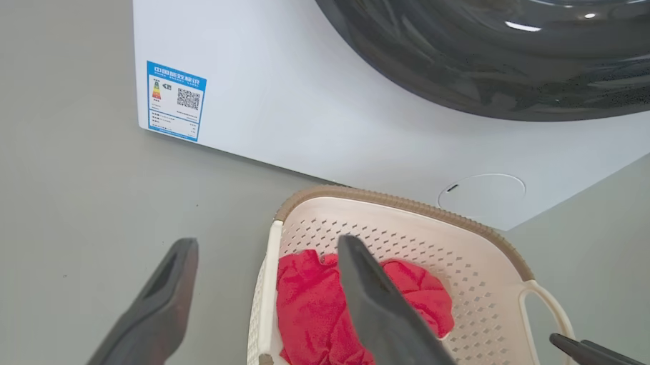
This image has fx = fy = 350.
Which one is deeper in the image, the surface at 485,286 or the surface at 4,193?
surface at 485,286

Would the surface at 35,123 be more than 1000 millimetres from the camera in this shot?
No

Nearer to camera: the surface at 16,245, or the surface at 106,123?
surface at 16,245

